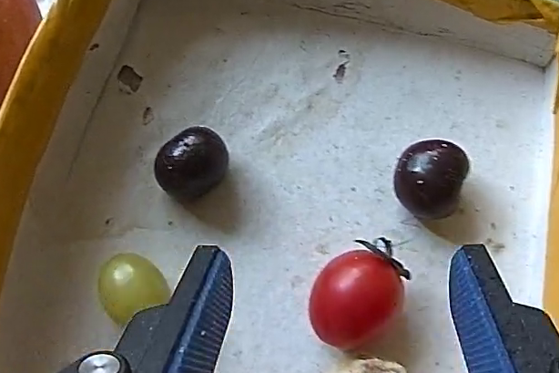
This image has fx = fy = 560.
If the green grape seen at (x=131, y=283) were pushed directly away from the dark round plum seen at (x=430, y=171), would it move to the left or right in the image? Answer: left
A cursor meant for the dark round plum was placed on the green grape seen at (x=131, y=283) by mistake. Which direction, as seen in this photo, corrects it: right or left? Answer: right
